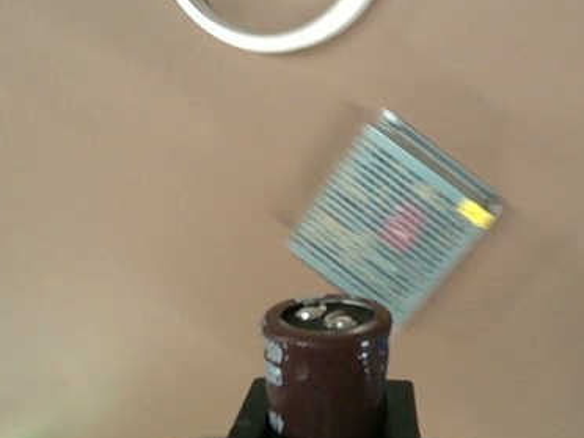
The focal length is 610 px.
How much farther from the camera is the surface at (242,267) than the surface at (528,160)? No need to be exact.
approximately 4 in
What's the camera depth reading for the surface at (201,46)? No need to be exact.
approximately 18 in
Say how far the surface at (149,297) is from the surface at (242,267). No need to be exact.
approximately 4 in
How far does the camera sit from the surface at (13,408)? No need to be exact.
approximately 26 in
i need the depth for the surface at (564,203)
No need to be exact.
approximately 16 in
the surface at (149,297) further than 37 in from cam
nope
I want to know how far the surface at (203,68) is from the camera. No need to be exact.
approximately 18 in
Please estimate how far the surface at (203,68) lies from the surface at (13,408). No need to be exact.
approximately 16 in
